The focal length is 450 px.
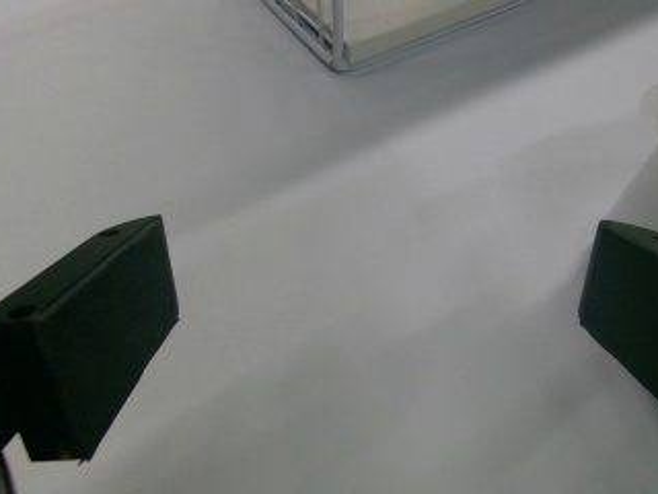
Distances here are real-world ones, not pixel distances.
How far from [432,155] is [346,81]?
5.8 cm

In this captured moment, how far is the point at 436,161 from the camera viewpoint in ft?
0.564

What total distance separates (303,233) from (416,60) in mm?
107

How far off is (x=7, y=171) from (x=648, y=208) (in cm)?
22.9

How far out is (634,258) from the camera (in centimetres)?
8.0

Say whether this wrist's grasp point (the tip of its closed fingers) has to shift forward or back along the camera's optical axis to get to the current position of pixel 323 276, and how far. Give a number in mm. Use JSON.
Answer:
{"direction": "forward", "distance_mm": 40}

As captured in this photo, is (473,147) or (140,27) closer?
(473,147)

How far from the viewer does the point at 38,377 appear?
63 millimetres

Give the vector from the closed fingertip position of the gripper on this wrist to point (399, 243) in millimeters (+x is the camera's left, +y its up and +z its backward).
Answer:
(-15, -4, -45)

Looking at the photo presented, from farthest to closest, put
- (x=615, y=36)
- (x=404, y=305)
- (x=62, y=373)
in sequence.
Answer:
(x=615, y=36) → (x=404, y=305) → (x=62, y=373)

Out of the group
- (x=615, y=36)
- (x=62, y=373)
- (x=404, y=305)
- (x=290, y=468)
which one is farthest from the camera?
(x=615, y=36)

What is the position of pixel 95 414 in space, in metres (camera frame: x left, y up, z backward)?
(0.037, -0.026, -0.071)

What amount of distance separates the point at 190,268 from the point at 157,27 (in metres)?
0.149

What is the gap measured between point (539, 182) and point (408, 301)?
0.072m

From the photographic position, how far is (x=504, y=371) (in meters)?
0.127

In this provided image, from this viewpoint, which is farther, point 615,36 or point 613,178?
point 615,36

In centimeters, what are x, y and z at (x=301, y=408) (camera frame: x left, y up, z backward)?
(0.8, -4.5, -12.6)

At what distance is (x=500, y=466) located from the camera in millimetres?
114

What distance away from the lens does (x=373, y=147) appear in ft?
0.584

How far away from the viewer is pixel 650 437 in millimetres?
115

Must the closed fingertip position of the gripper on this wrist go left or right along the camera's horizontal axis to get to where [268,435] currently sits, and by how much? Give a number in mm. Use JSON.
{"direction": "left", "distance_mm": 26}

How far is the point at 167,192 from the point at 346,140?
72 millimetres

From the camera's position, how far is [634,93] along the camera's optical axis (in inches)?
7.39

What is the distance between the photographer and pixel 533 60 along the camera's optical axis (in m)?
0.202

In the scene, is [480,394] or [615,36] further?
[615,36]

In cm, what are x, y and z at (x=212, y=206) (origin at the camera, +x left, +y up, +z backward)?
(4.3, 1.5, -16.7)

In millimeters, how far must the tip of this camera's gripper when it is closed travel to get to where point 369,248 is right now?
46
